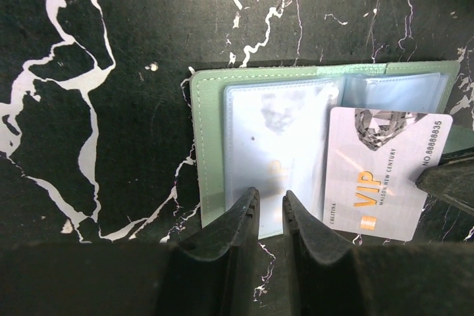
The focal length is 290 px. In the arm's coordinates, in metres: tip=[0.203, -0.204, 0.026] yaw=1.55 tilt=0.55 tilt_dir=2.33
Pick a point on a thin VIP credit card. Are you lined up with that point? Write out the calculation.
Thin VIP credit card: pixel (386, 143)
Going straight down, the gripper lands at: (267, 191)
Offset right in the image ≈ 0.055 m
Offset up in the image ≈ 0.028 m
Image right, in the arm's axes = (cos(yaw), sin(yaw)) = (cos(1.55), sin(1.55)) = (0.021, 1.000)
Image up, in the arm's axes = (-sin(yaw), cos(yaw)) = (-1.000, 0.021)
Move = offset right × image right + offset up × image up = 0.055 × (0.021, 1.000) + 0.028 × (-1.000, 0.021) = (-0.027, 0.056) m
New position = tip + move = (0.203, -0.204) + (-0.027, 0.056) = (0.176, -0.148) m
Distance to move = √((-0.027)² + 0.056²) = 0.062 m
Lined up (within 0.02 m)? 0.062 ≥ 0.02, so no
